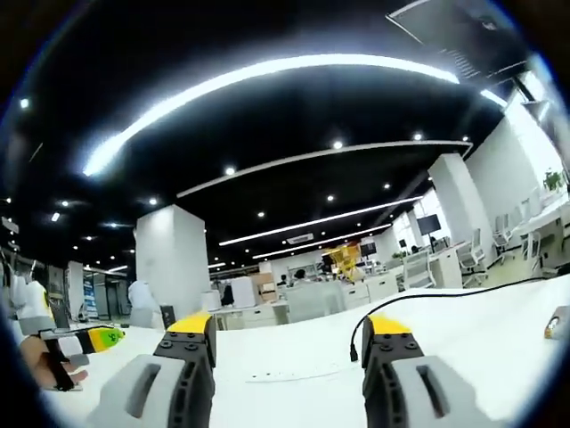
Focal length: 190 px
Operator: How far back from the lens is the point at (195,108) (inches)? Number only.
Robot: 69.5
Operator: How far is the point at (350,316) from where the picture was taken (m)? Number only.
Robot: 0.771
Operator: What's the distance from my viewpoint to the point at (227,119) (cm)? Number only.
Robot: 208.7
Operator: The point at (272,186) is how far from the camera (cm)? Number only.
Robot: 383.1
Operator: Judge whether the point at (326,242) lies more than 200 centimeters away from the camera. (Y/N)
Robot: Y
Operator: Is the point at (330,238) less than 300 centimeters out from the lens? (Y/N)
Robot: N
